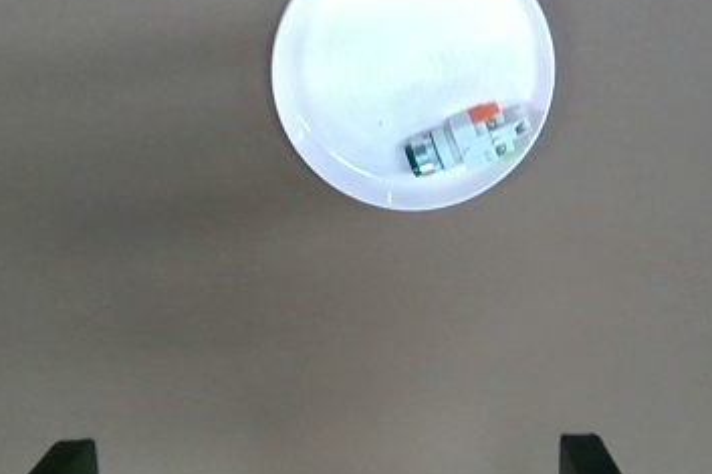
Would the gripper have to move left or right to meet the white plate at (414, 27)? right
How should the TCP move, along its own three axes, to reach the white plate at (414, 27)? right by 3.6 cm, up by 11.0 cm, forward by 36.2 cm
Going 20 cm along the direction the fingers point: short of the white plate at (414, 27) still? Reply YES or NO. YES
